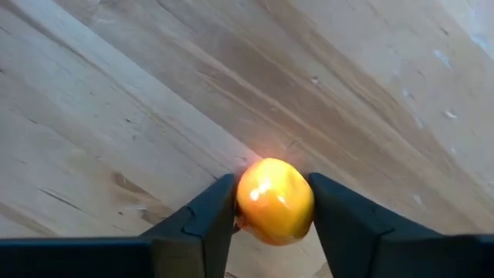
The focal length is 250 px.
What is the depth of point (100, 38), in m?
0.094
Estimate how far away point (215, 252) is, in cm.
7.1
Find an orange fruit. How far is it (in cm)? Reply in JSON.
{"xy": [275, 196], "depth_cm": 8.8}
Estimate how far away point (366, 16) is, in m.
0.092
